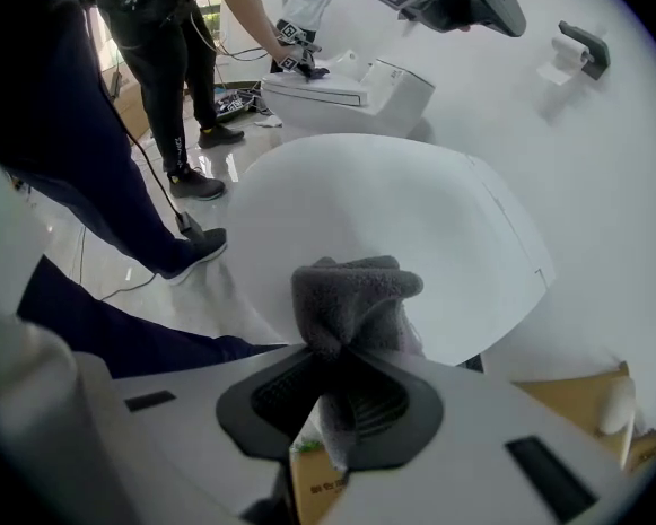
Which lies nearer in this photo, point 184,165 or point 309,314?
point 309,314

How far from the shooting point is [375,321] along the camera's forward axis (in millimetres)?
104

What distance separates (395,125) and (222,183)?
2.766ft

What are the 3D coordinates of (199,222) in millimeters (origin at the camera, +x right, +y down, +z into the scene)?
(-555, -170, 630)

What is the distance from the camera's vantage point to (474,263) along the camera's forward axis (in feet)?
0.636

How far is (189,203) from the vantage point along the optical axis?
654 mm

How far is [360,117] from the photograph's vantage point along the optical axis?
0.600 m

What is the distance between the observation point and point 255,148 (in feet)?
2.952

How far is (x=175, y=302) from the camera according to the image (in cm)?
49.0

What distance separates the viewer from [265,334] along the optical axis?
51.6cm

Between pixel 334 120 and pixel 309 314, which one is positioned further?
pixel 334 120

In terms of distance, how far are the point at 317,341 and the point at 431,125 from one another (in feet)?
3.683

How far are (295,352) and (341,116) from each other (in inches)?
33.36

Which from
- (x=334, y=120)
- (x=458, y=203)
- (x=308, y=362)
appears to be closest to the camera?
(x=308, y=362)

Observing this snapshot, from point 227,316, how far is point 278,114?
84.2 cm

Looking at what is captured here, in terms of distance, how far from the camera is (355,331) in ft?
0.328

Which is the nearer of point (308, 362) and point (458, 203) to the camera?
point (308, 362)

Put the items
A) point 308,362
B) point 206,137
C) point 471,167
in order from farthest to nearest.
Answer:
point 206,137 > point 471,167 > point 308,362

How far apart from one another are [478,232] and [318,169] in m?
0.262

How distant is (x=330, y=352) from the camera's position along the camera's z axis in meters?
0.095

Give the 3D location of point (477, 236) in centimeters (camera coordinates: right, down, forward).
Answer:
(23.2, -4.1, 21.4)

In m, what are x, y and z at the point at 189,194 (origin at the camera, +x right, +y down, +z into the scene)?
(-0.644, -0.313, 0.637)

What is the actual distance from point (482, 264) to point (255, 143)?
4.114 feet
